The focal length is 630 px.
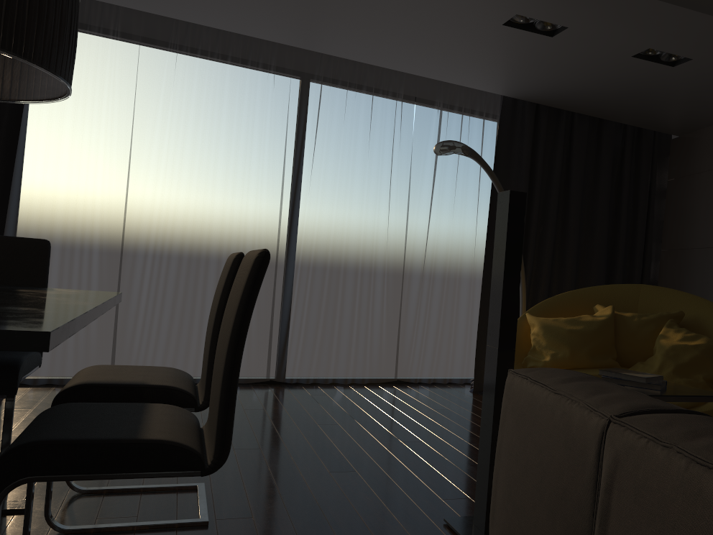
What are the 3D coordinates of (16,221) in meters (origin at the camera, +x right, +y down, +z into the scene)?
(-2.24, -0.31, 4.45)

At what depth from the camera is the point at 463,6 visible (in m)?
3.57

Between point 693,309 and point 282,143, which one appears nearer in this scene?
point 693,309

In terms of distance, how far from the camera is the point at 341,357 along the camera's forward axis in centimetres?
526

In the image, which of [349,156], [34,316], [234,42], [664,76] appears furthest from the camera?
[349,156]

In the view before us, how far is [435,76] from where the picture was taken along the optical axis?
487 centimetres

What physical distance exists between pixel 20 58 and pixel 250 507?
66.8 inches

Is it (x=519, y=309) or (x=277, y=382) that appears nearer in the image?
(x=277, y=382)

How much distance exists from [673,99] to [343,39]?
2650 millimetres

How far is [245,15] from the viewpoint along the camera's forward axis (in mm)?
4101

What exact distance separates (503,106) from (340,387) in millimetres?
2751

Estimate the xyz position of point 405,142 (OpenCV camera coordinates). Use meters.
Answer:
(0.42, -1.08, 5.41)

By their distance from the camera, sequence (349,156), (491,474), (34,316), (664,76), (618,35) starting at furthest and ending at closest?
(349,156), (664,76), (618,35), (491,474), (34,316)

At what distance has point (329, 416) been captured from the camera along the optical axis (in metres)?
4.08

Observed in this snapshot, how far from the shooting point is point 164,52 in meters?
4.75

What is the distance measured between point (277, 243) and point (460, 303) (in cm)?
175

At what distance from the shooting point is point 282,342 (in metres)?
5.05

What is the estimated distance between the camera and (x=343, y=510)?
2.48m

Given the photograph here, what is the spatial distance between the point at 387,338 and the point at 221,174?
1.89 meters

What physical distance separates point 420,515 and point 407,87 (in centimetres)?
388

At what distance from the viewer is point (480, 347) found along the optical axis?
5.28m

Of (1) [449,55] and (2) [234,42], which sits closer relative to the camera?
(1) [449,55]

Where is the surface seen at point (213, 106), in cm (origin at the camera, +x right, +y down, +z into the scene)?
(-106, -120, 484)
